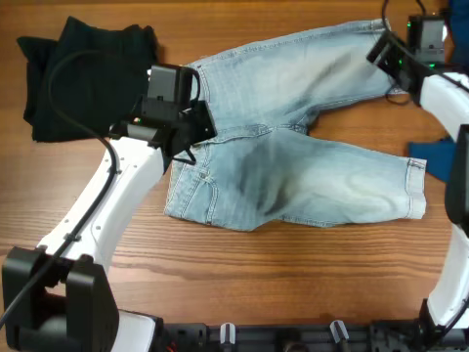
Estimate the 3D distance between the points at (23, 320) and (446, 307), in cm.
54.6
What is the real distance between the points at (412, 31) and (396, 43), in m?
0.10
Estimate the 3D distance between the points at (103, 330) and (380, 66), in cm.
68.6
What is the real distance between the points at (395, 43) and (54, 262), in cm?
70.8
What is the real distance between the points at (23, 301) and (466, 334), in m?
0.60
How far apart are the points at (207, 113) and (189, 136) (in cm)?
6.4
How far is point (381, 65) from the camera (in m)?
0.88
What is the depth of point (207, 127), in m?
0.74
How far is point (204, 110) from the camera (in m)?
0.74
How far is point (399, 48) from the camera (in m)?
0.87
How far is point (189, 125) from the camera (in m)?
0.69
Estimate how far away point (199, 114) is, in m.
0.74
